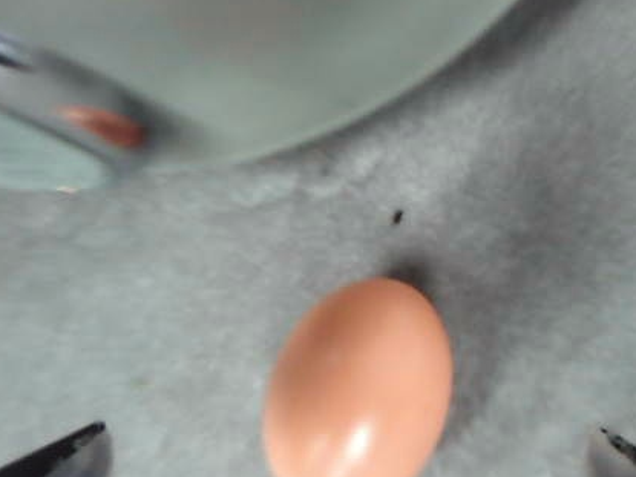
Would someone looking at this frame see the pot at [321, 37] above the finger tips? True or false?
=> True.
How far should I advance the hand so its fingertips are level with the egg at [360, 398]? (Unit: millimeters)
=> 16 mm.
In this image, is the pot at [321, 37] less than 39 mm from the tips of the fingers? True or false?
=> False.
